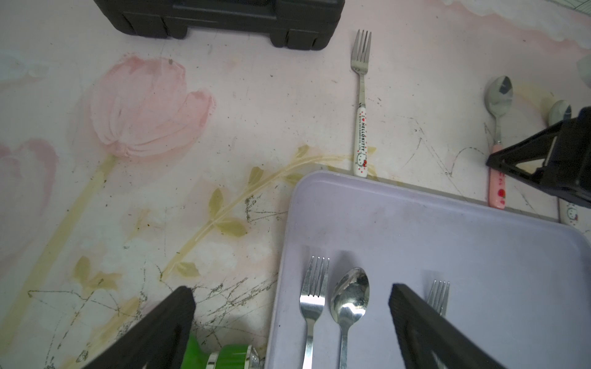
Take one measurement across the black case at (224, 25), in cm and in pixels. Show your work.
Actual span ≈ 22.5 cm
Opposite edges: (113, 25), (336, 25)
Span in pixels = 336 - 113 = 223 px
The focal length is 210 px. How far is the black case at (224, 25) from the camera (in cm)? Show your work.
Distance from the camera = focal length * actual span / span in pixels = 210 * 22.5 / 223 = 21.2 cm
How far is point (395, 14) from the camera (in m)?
0.300
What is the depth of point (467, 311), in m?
0.219
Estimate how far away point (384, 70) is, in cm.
27.5
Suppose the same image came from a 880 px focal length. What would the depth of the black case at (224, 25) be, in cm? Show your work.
Distance from the camera = focal length * actual span / span in pixels = 880 * 22.5 / 223 = 88.8 cm
